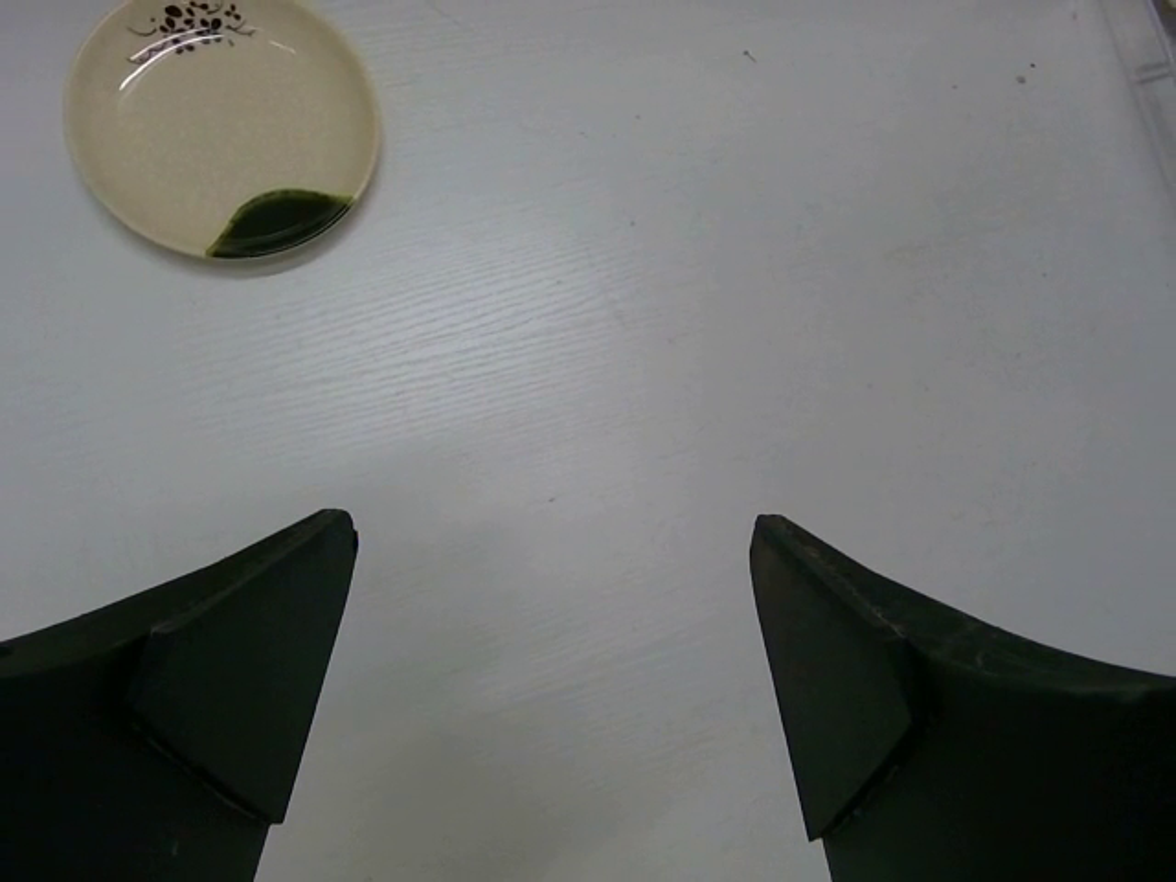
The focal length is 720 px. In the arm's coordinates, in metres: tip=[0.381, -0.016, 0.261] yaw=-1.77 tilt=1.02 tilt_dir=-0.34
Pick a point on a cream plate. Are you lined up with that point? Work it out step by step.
Cream plate: at (223, 118)
Spot straight below the gripper: (464, 533)
Gap right in the image ≈ -0.132 m
Gap up in the image ≈ 0.218 m
Image right, in the arm's axes = (cos(yaw), sin(yaw)) = (cos(-1.77), sin(-1.77)) = (-0.198, -0.980)
Image up, in the arm's axes = (-sin(yaw), cos(yaw)) = (0.980, -0.198)
Move = gap right · image right + gap up · image up = -0.132 · (-0.198, -0.980) + 0.218 · (0.980, -0.198) = (0.240, 0.086) m
New position = tip + move = (0.381, -0.016) + (0.240, 0.086) = (0.621, 0.070) m
Distance to move = √(0.240² + 0.086²) = 0.255 m
Lined up (within 0.02 m)? 0.255 ≥ 0.02, so no
